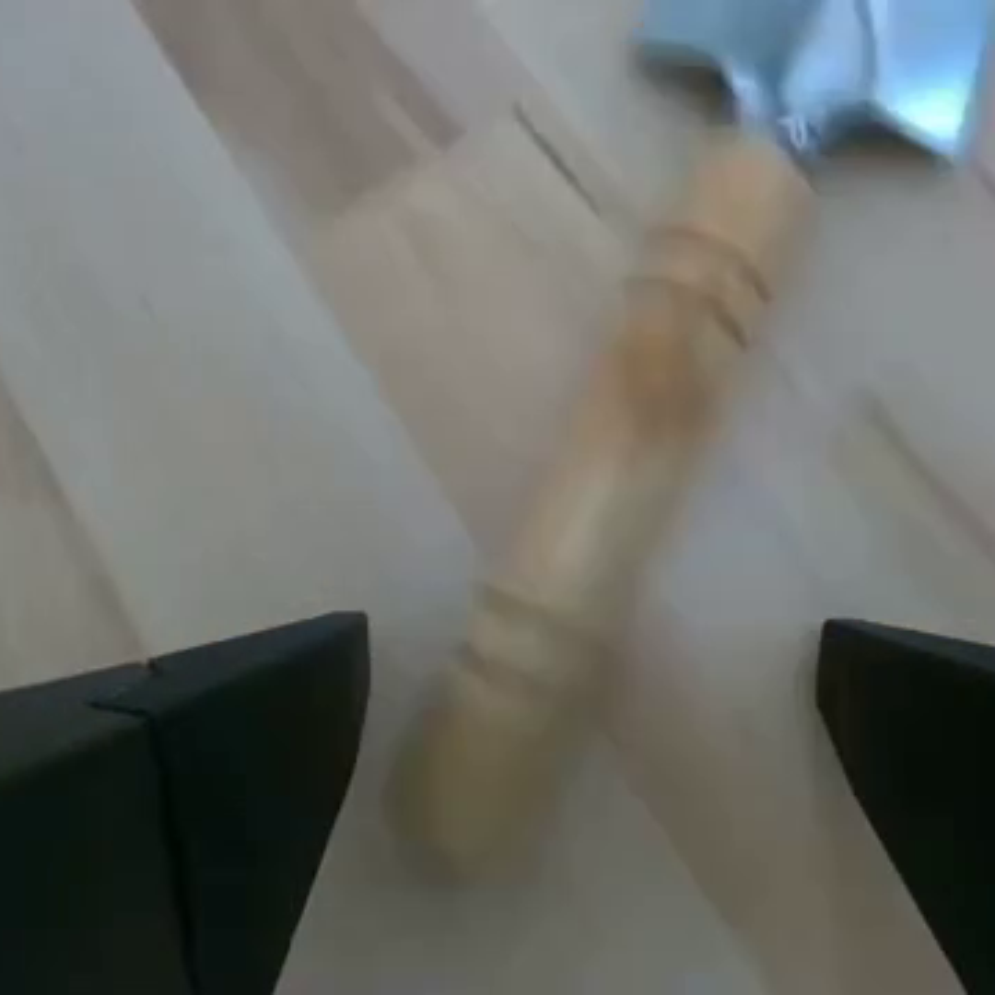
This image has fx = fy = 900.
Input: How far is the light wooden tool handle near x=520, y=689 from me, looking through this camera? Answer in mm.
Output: 106 mm
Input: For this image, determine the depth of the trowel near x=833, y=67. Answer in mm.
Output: 122 mm
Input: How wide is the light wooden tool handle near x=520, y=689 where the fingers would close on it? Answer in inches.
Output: 0.6 in
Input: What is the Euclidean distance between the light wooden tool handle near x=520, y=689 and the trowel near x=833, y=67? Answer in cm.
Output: 9.3 cm
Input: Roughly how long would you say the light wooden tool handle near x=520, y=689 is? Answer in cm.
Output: 9.9 cm
